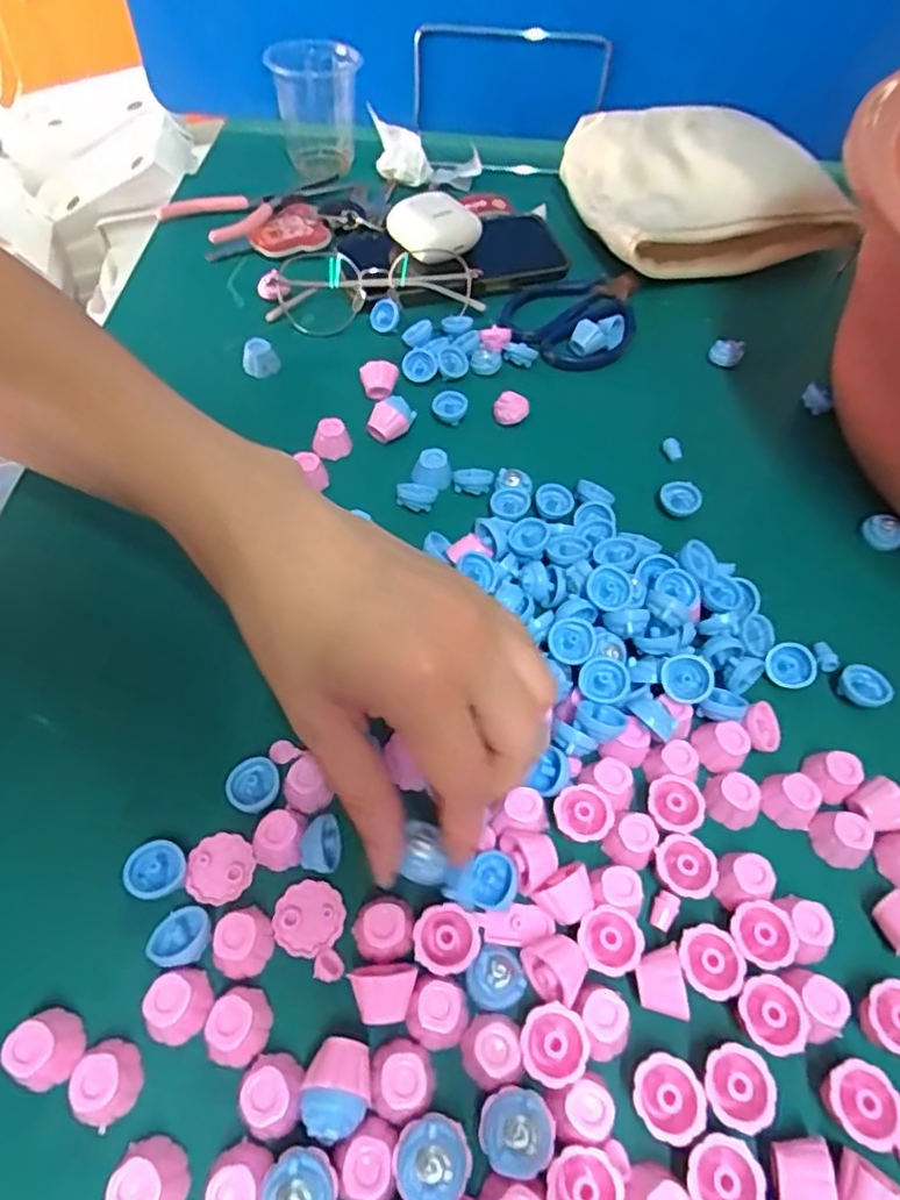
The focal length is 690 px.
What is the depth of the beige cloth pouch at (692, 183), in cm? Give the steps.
Endpoints: (569, 197), (848, 197)
Real span ≈ 19.6 cm
Apparent span = 848 - 569 = 279 px
Distance = focal length × real span / apparent span = 690 × 19.6 / 279 = 48.5 cm
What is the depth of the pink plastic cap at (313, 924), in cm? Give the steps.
Endpoints: (309, 878), (310, 960)
Real span ≈ 2.8 cm
Apparent span = √((310 - 309)² + (960 - 878)²) = 82 px
Distance = focal length × real span / apparent span = 690 × 2.8 / 82 = 23.6 cm
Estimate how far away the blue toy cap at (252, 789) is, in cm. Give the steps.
Endpoints: (253, 756), (253, 815)
Real span ≈ 2.2 cm
Apparent span = 815 - 756 = 59 px
Distance = focal length × real span / apparent span = 690 × 2.2 / 59 = 25.7 cm
